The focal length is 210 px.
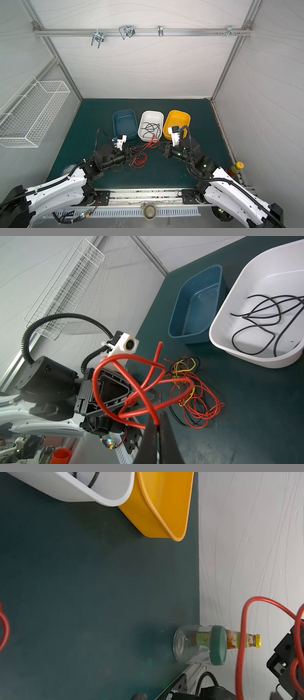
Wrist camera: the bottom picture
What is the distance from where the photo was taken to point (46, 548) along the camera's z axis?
243 millimetres

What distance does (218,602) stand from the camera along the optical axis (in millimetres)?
690

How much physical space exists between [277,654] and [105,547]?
0.837ft

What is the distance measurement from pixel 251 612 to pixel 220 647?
0.274 metres

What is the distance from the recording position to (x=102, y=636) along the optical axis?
30.6cm

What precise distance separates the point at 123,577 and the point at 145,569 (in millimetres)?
67

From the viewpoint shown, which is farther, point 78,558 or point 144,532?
point 144,532

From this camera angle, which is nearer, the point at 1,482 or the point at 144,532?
the point at 1,482

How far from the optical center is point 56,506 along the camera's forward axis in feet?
0.828

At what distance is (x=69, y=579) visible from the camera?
26.5 cm

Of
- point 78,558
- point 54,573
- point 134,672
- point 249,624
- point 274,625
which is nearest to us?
point 54,573

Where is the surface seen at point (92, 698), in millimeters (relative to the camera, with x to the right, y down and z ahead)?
(-70, 131, 290)

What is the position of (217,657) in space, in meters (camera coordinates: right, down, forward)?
(0.139, 0.143, 0.430)

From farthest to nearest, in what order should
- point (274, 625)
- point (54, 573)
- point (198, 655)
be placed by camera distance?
1. point (274, 625)
2. point (198, 655)
3. point (54, 573)

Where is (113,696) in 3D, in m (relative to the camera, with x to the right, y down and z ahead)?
(-0.050, 0.147, 0.322)

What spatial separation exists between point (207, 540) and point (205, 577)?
4.71 inches

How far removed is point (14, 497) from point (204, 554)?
57.5 centimetres

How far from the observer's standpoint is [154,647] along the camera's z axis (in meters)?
0.422

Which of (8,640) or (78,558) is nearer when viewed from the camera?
(8,640)

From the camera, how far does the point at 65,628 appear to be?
259 mm

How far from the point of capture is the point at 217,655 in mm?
428

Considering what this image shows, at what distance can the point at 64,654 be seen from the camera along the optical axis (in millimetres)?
259

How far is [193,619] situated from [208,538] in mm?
270
